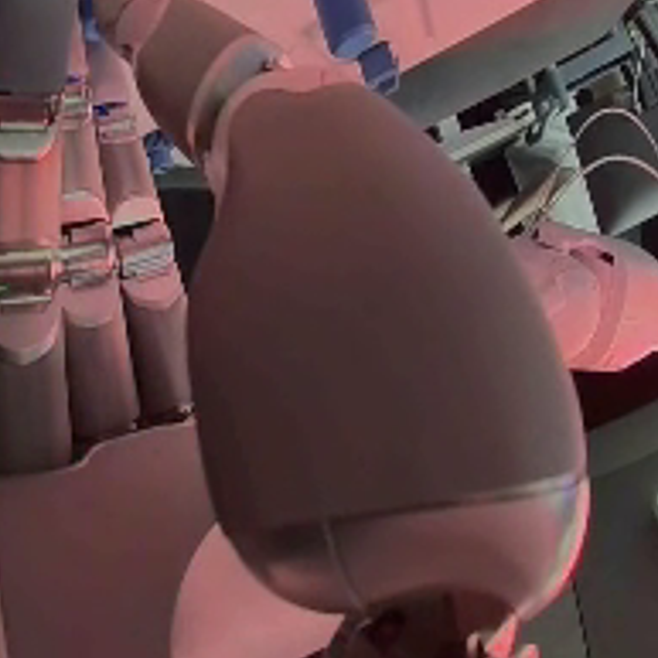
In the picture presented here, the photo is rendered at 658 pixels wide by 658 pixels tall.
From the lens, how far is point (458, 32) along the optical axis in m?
0.325

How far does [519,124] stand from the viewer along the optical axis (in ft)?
5.564

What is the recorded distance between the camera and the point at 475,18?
310 millimetres

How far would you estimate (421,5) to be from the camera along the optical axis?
0.792ft
